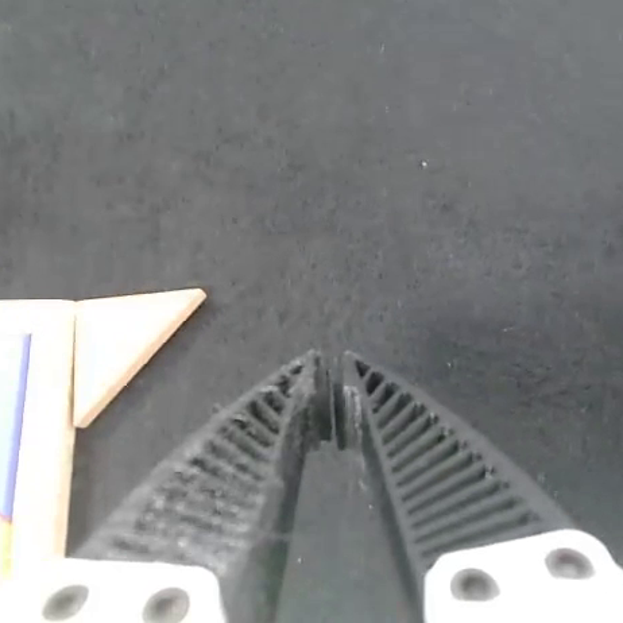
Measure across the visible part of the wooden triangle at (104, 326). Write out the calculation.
True span: about 2.6 cm
Edge pixels: (77, 301), (144, 363)
Span in pixels = sqrt((144 - 77)^2 + (363 - 301)^2) = 91 px
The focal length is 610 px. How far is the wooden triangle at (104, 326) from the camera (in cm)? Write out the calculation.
Depth = focal length * true span / span in pixels = 610 * 2.6 / 91 = 17.4 cm
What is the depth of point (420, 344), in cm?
18.4
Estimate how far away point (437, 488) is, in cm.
9.2
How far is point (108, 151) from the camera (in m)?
0.20
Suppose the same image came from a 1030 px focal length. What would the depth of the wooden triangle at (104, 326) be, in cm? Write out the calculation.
Depth = focal length * true span / span in pixels = 1030 * 2.6 / 91 = 29.4 cm
